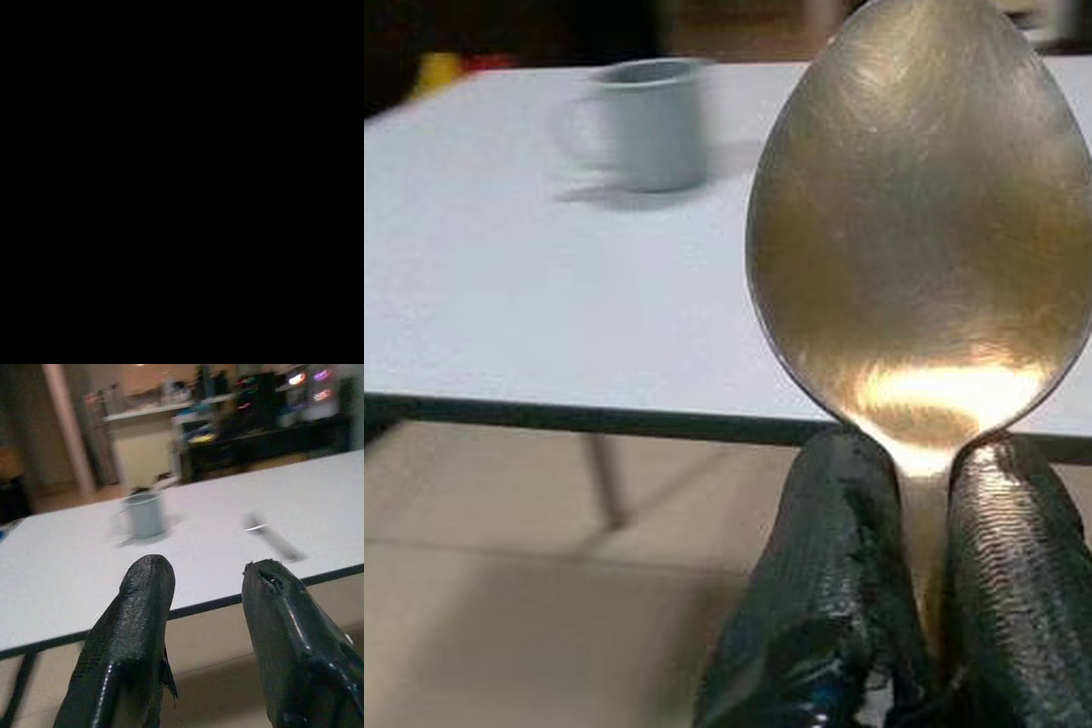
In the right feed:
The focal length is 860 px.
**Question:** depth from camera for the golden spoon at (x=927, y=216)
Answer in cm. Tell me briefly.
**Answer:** 11.1 cm from the camera.

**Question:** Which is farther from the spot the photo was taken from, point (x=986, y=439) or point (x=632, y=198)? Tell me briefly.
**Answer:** Probably point (x=632, y=198).

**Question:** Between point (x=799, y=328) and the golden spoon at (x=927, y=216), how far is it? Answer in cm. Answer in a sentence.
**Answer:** My estimate is 2.2 cm.

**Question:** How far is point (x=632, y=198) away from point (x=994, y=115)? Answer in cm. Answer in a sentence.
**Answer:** I'd say 50.0 cm.

